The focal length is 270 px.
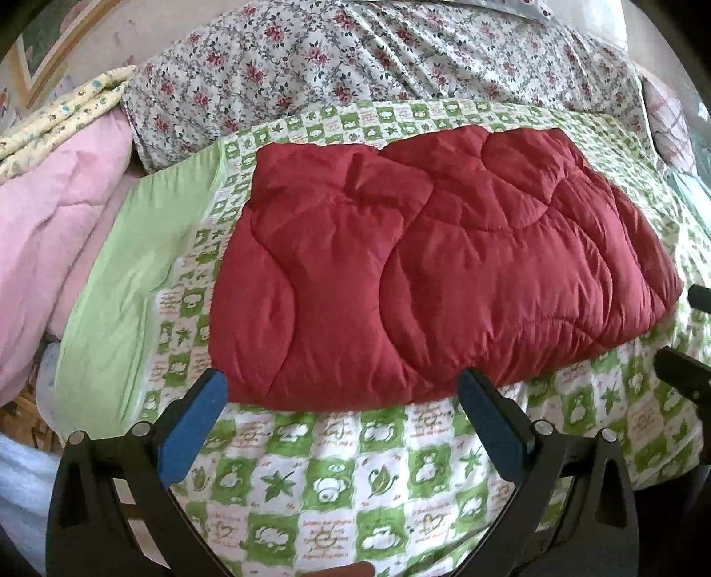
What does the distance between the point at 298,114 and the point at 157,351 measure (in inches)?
21.78

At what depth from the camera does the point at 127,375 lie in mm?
279

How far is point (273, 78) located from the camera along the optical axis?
459 mm

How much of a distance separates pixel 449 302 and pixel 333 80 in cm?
56.9

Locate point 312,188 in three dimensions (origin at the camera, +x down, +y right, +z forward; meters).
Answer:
(-0.104, -0.031, 0.267)

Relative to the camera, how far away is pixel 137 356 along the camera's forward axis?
298mm

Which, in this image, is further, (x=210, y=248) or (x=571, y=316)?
(x=210, y=248)

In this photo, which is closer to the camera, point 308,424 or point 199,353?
point 308,424

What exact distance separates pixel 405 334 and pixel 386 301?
0.027 metres

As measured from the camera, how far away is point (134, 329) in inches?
12.80

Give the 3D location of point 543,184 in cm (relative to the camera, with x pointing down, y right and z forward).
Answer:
(-10.3, 19.5, 20.0)

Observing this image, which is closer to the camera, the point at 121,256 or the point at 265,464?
the point at 265,464

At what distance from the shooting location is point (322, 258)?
0.685 ft

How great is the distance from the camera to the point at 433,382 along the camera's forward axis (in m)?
0.173

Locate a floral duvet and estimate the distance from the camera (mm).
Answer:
[356,58], 432 mm

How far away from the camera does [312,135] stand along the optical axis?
1.758ft

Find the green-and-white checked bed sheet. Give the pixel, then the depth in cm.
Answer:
(329,484), 17.2 cm

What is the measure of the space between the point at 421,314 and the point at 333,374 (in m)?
0.071

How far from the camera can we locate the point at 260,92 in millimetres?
483

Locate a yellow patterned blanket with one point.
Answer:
(58, 111)

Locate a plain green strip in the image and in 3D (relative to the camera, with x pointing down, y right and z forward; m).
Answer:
(129,284), at (-0.010, -0.393, 0.394)

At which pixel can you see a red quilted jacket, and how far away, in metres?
[422, 262], 0.187 metres

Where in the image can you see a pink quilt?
[58, 231]
